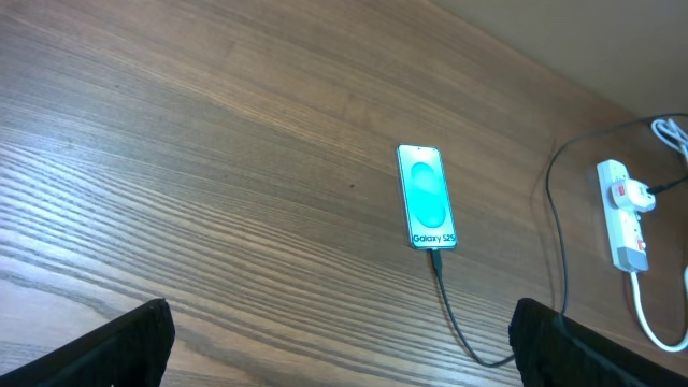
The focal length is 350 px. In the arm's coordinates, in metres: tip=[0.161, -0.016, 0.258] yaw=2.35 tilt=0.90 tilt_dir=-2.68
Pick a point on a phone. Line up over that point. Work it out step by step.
Phone: pixel (421, 171)
Where the gripper would land: (236, 327)
Gap right in the image ~ 0.222 m
Gap up in the image ~ 0.205 m
Image right, in the arm's axes = (cos(yaw), sin(yaw)) = (cos(2.35), sin(2.35)) = (-0.703, 0.711)
Image up, in the arm's axes = (-sin(yaw), cos(yaw)) = (-0.711, -0.703)
Move = gap right * image right + gap up * image up = 0.222 * (-0.703, 0.711) + 0.205 * (-0.711, -0.703) = (-0.302, 0.014) m
Goal = tip + move = (0.161, -0.016) + (-0.302, 0.014) = (-0.141, -0.002) m
Length of the move = sqrt((-0.302)**2 + 0.014**2) = 0.302 m
Lined up before moving (within 0.02 m)? 0.302 >= 0.02, so no
